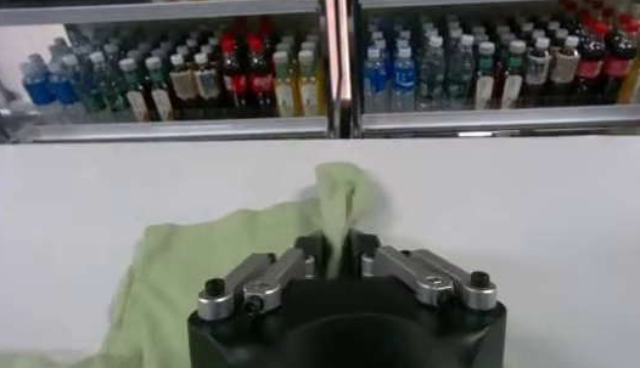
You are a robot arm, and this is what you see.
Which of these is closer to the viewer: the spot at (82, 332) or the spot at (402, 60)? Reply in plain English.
The spot at (82, 332) is nearer.
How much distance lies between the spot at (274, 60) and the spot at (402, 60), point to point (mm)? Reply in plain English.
About 342 mm.
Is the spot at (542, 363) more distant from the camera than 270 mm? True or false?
false
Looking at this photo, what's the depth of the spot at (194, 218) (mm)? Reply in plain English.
It's about 247 mm away.
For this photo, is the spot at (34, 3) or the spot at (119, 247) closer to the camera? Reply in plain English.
The spot at (119, 247), by the look of it.
